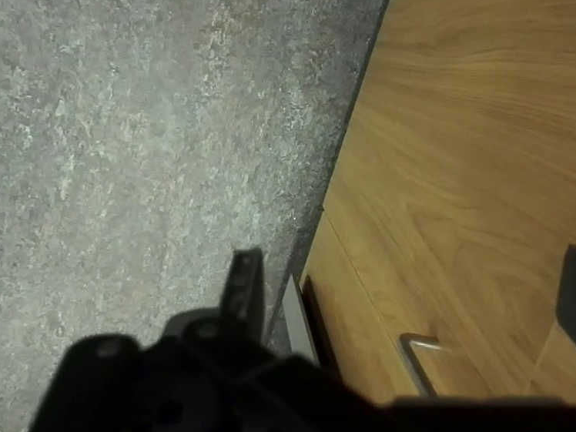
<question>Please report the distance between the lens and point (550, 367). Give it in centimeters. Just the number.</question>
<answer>27.2</answer>
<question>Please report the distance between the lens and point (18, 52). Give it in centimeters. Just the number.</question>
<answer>82.2</answer>
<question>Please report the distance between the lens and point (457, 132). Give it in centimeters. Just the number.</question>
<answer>43.4</answer>
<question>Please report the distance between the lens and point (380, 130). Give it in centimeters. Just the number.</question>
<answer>63.4</answer>
